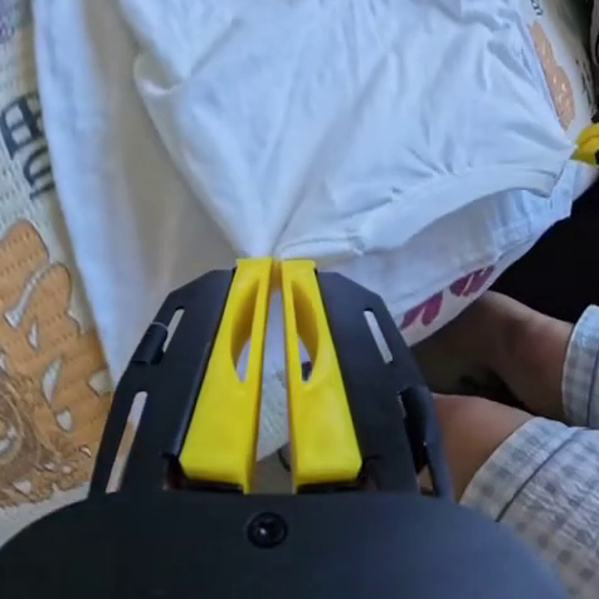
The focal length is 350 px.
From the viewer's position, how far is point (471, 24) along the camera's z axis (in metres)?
0.300

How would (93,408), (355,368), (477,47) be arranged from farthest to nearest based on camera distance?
1. (477,47)
2. (93,408)
3. (355,368)

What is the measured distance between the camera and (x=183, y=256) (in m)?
0.223

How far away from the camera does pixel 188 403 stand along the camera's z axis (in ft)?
0.245

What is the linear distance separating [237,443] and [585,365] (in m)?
0.535

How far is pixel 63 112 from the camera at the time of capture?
0.559 ft

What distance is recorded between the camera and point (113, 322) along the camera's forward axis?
0.211 m

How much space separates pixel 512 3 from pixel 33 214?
0.645 metres

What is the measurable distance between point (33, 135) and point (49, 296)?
106mm

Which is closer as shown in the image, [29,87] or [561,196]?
[29,87]

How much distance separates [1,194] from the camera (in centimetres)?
16.8

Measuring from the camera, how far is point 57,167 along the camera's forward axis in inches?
6.97

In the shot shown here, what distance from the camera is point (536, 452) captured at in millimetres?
307

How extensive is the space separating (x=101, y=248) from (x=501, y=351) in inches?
23.63

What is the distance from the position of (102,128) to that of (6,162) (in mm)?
68

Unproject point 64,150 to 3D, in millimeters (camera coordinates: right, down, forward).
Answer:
(-147, -89, 177)

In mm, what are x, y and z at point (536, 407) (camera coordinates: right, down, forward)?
(376, 181, 485)

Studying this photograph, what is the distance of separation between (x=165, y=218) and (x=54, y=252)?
0.077 metres

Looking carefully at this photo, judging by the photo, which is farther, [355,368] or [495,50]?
[495,50]

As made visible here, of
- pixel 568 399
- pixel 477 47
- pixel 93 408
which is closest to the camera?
pixel 93 408

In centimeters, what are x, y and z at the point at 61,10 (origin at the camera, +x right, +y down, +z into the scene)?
(-15.9, -18.7, 14.8)

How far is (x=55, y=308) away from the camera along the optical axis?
19.8 cm
